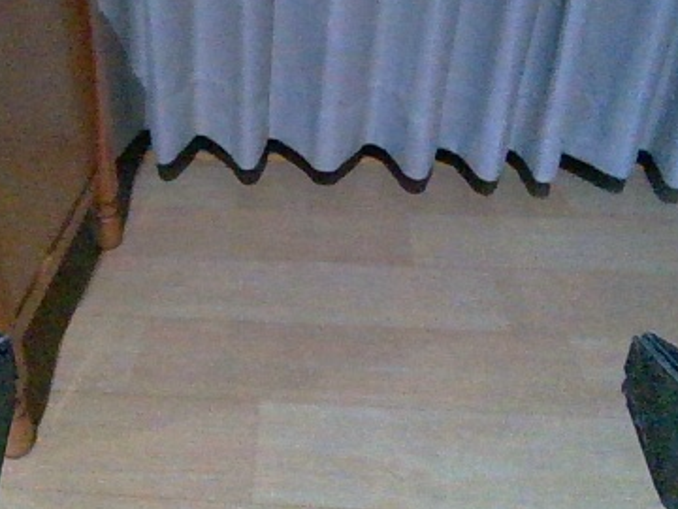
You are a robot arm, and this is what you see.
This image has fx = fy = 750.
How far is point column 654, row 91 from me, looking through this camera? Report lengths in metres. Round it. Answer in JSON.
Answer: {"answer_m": 1.09}
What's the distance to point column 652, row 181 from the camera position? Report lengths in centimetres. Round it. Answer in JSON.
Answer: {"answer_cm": 127}
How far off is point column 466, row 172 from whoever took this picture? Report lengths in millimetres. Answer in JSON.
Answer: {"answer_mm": 1257}
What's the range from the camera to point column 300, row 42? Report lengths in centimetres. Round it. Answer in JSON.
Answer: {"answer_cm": 105}
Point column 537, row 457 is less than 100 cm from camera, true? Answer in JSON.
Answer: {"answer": true}
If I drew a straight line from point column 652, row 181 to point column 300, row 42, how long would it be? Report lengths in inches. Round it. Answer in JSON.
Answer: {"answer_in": 25}
